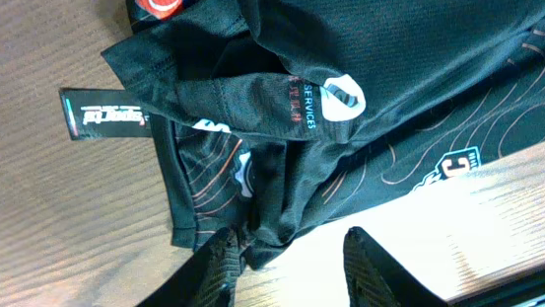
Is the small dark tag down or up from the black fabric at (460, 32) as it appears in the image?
Down.

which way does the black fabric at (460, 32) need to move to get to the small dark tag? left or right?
Left.

